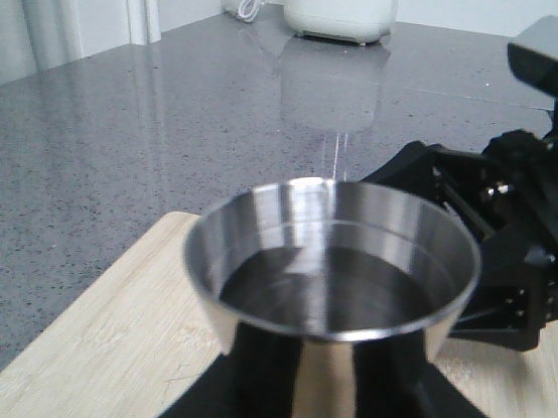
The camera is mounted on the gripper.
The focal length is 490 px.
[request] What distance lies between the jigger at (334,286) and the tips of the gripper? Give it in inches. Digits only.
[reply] 0.8
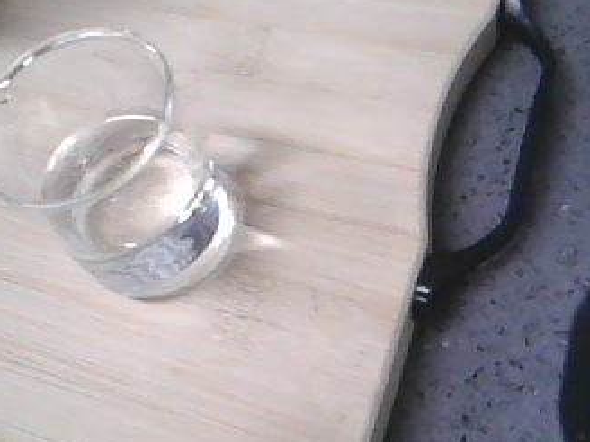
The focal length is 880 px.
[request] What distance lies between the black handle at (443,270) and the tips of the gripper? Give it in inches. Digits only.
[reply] 4.5
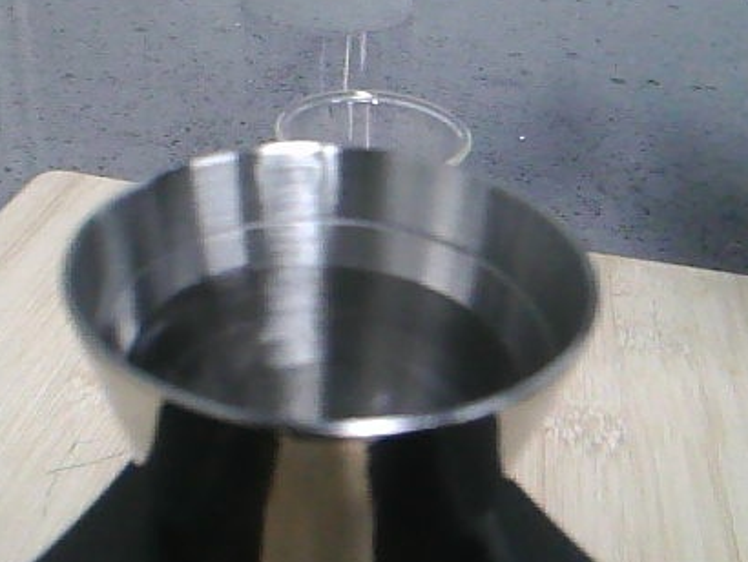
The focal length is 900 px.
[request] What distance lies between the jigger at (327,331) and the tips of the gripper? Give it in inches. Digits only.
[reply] 0.9
